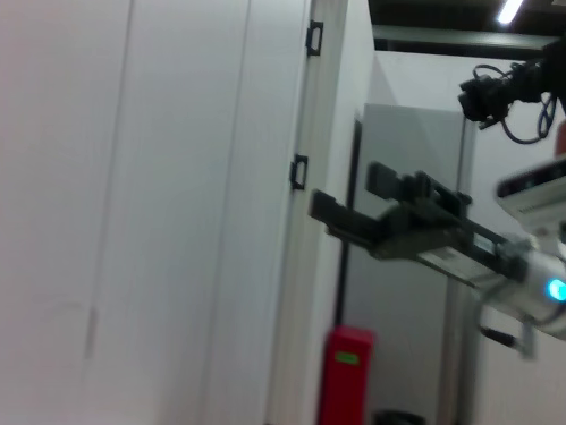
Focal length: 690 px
Input: Length of the straight line joining pixel (355, 414) and pixel (437, 391) (centimetres)? Digits only.
Output: 29
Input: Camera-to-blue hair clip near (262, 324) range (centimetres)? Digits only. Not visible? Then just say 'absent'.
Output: absent
Input: How far is pixel (252, 241) from me, looking through this camera (centimetres)? Digits only.
Output: 99
Input: Camera-to-red bin near (345, 389) range (centimetres)? Digits only. Not visible? Then just say 'absent'.
Output: 188
